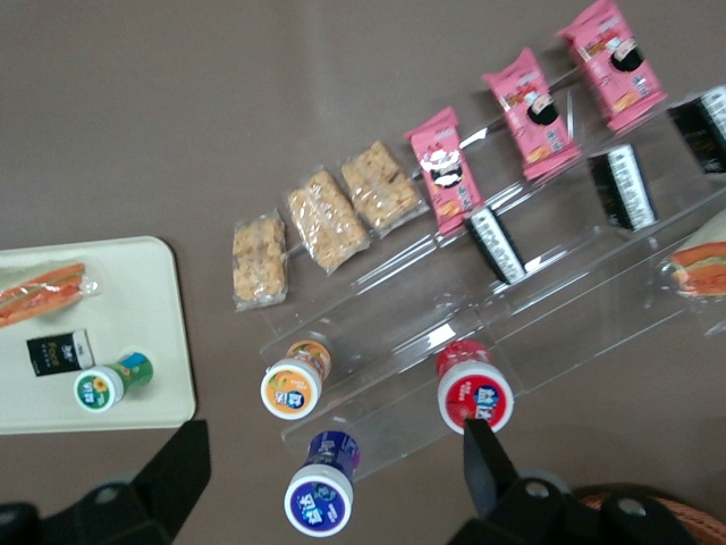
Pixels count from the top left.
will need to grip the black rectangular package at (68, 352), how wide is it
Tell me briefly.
I'd put it at 5.3 centimetres.
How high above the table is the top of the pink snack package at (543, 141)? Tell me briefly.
Its top is 6.8 centimetres up.
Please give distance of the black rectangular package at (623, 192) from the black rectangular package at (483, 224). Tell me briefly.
That's roughly 12.3 centimetres.
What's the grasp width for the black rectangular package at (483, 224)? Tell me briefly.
Something like 2.8 centimetres.
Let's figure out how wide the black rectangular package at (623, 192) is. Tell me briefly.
Approximately 4.0 centimetres.
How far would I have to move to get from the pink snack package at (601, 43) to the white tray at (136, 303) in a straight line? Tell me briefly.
That's roughly 64.0 centimetres.
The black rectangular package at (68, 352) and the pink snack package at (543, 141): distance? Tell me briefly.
approx 65.4 centimetres
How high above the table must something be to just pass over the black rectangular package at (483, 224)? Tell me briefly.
It reaches 14.5 centimetres.
